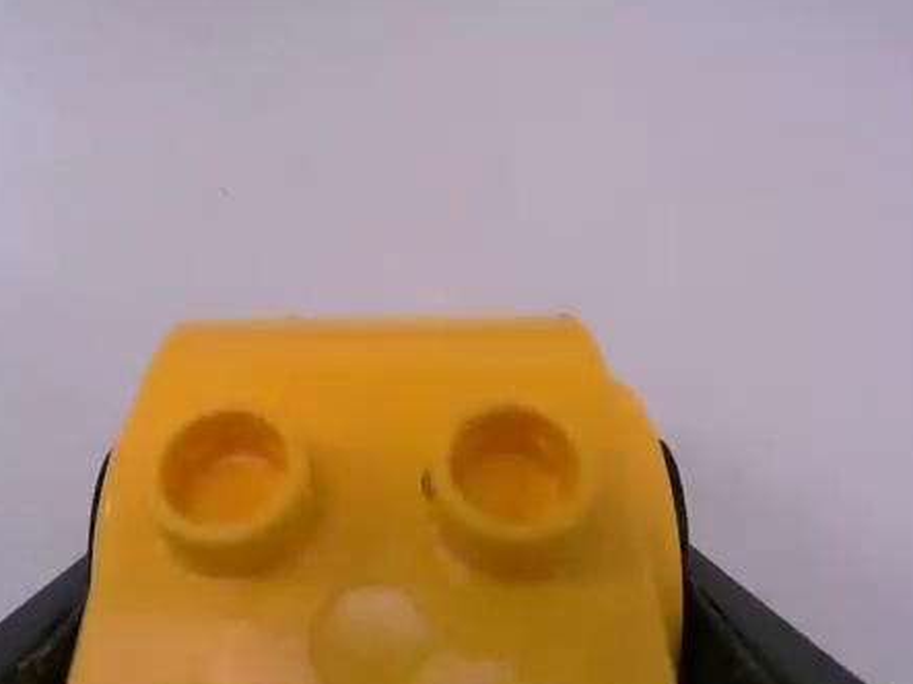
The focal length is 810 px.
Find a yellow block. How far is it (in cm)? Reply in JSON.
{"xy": [390, 555], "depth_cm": 6.6}
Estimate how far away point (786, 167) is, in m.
0.147
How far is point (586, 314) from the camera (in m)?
0.129
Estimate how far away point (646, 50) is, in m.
0.171
